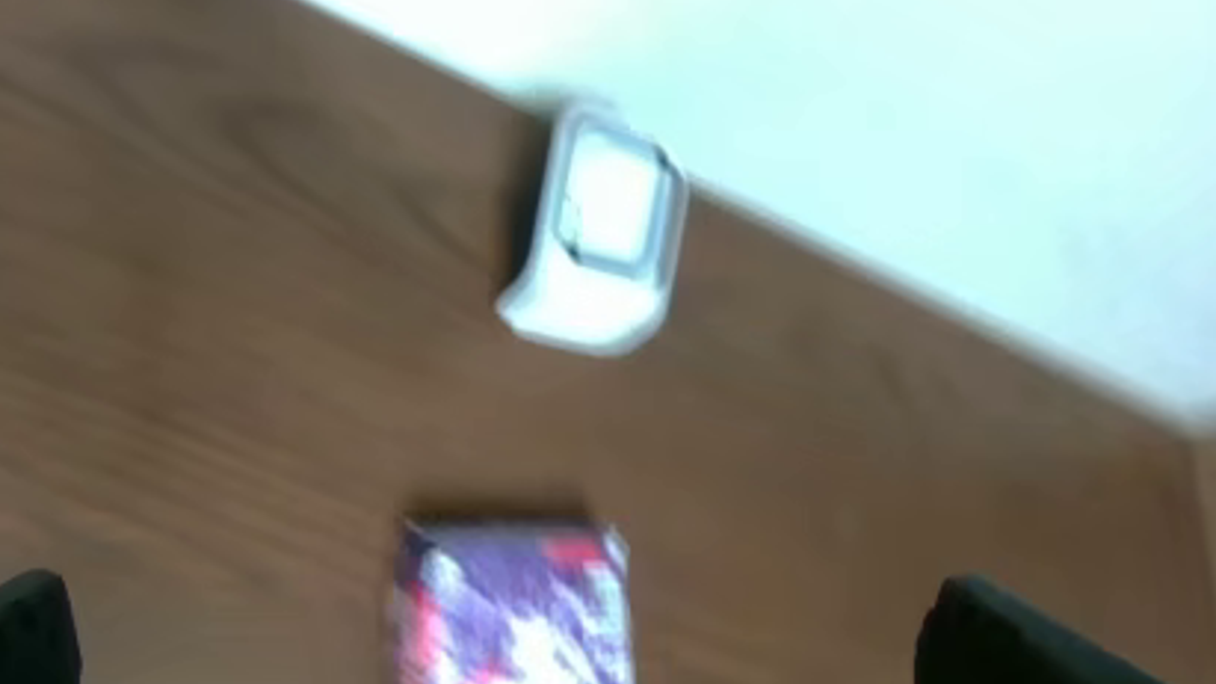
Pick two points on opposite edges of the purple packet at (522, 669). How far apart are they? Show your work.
Physical span ≈ 12.3 cm
Edge pixels: (400, 669), (631, 669)
Apparent span = 631 - 400 = 231 px
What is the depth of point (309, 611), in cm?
49.1
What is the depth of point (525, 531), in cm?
51.3
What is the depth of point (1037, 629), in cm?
7.9
